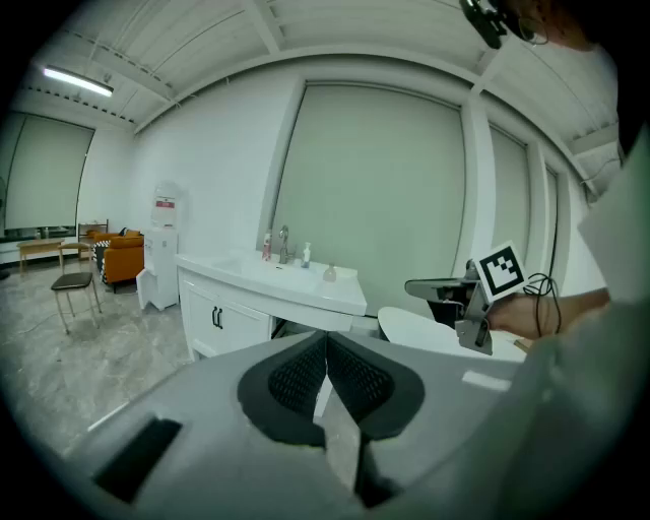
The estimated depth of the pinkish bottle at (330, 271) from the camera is 34.4 in.
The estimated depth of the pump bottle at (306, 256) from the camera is 38.8 in.
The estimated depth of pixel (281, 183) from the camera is 47.2 in.
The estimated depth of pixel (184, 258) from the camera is 25.4 in.
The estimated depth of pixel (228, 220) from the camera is 44.5 in.
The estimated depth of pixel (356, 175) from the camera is 43.6 in.
